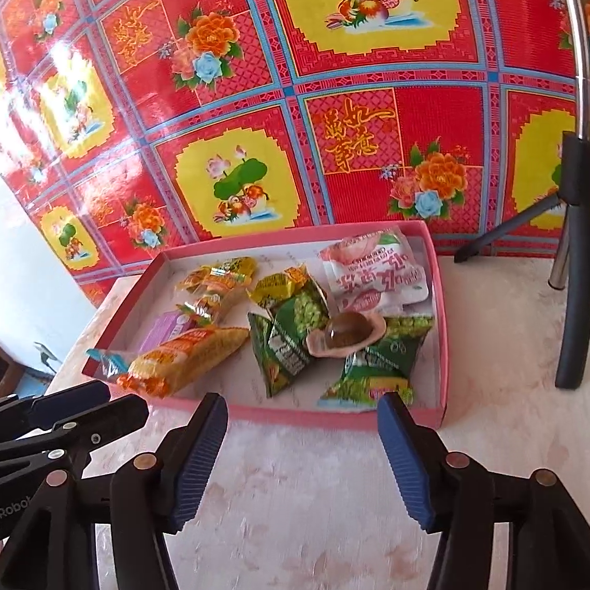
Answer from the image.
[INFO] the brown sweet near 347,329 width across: 27 millimeters
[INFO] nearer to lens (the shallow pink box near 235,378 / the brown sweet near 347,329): the brown sweet
